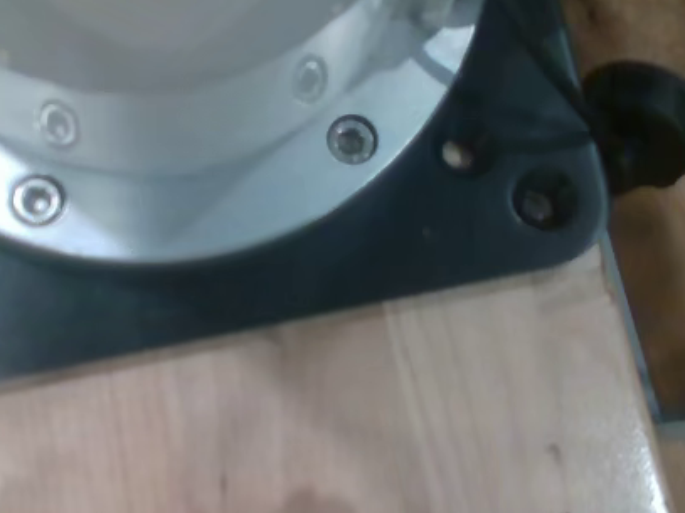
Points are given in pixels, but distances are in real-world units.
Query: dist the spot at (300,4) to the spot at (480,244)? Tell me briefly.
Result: Best guess: 7.1 centimeters.
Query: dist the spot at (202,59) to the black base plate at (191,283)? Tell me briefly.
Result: Best guess: 5.8 centimeters.
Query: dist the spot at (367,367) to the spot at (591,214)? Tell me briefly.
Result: Best guess: 4.9 centimeters.
